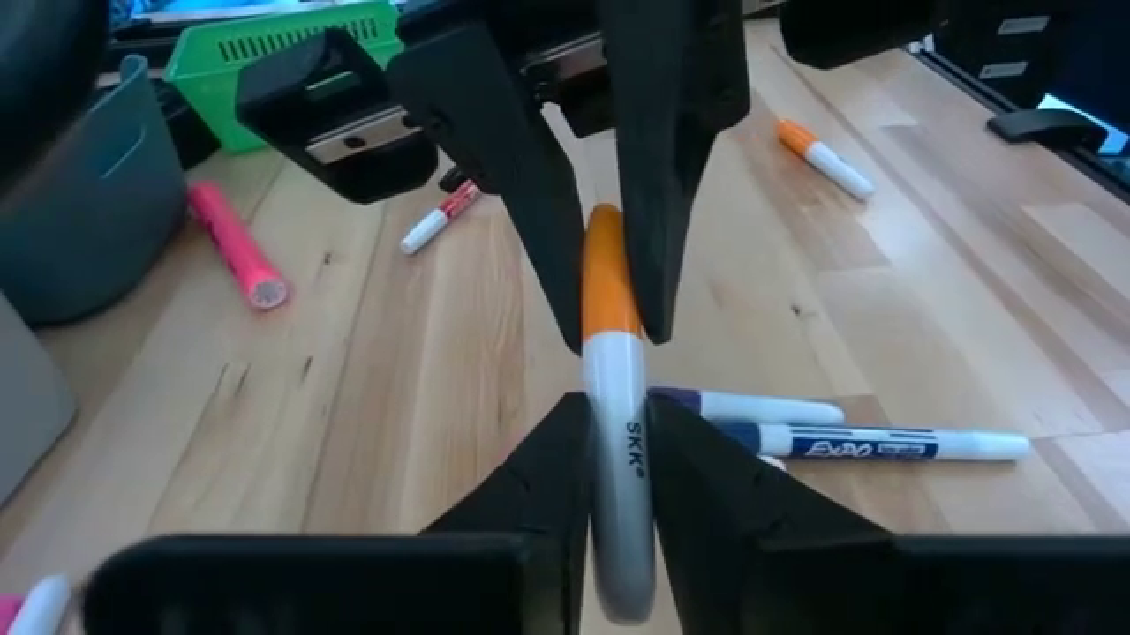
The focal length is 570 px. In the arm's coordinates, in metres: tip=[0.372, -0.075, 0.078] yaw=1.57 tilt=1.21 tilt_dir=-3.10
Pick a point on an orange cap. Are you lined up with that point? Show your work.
Orange cap: pixel (606, 302)
Spot straight below the gripper: (621, 422)
Error right in the image ≈ -0.001 m
Error up in the image ≈ 0.020 m
Image right, in the arm's axes = (cos(yaw), sin(yaw)) = (cos(1.57), sin(1.57)) = (0.001, 1.000)
Image up, in the arm's axes = (-sin(yaw), cos(yaw)) = (-1.000, 0.001)
Move = error right × image right + error up × image up = -0.001 × (0.001, 1.000) + 0.020 × (-1.000, 0.001) = (-0.020, -0.001) m
Target = tip + move = (0.372, -0.075) + (-0.020, -0.001) = (0.352, -0.076) m
Length of the move = √((-0.020)² + (-0.001)²) = 0.02002 m
Lined up (within 0.02 m)? 0.02002 ≥ 0.02, so no
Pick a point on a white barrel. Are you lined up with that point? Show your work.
White barrel: pixel (617, 440)
Spot straight below the gripper: (621, 422)
Error right in the image ≈ -0.001 m
Error up in the image ≈ -0.009 m
Image right, in the arm's axes = (cos(yaw), sin(yaw)) = (cos(1.57), sin(1.57)) = (0.001, 1.000)
Image up, in the arm's axes = (-sin(yaw), cos(yaw)) = (-1.000, 0.001)
Move = error right × image right + error up × image up = -0.001 × (0.001, 1.000) + (-0.009) × (-1.000, 0.001) = (0.009, -0.001) m
Target = tip + move = (0.372, -0.075) + (0.009, -0.001) = (0.381, -0.076) m
Length of the move = √(0.009² + (-0.001)²) = 0.009 m
Lined up (within 0.02 m)? 0.009 < 0.02, so yes
